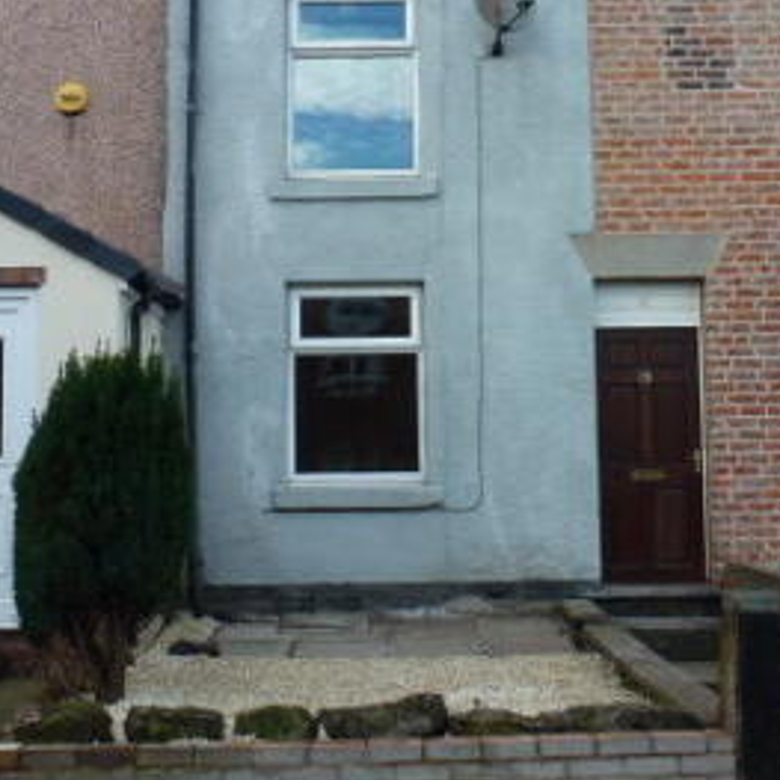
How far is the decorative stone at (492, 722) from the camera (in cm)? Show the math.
Edge pixels: (449, 722), (532, 722)
True size ≈ 33.9 cm
Apparent size = 532 − 449 = 83 px
Focal length ≈ 1200 px
Distance from the camera = focal length × true size ÷ apparent size = 1200 × 33.9 ÷ 83 = 490.1 cm
